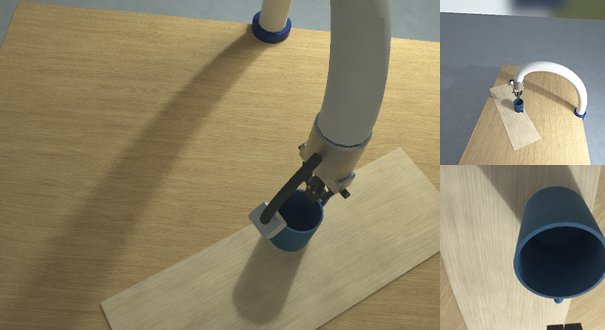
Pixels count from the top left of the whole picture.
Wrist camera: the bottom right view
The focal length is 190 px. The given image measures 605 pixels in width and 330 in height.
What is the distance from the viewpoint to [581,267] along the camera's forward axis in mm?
182

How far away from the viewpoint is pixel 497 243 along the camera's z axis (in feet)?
0.806

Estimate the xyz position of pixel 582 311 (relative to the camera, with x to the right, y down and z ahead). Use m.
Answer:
(0.108, 0.116, 0.316)

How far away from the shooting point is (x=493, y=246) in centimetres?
24.9

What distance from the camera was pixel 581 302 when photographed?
303 mm

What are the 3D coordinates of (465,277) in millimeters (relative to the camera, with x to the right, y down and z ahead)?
(-91, 47, 287)

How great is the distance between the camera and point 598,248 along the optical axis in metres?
0.162

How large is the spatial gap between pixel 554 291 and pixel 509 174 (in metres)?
0.130

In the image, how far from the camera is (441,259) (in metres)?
0.274

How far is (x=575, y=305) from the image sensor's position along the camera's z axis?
1.012ft

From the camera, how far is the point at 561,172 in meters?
0.187

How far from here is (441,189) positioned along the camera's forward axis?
208mm

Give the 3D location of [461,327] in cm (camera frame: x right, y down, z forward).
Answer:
(-14.2, 18.0, 38.6)
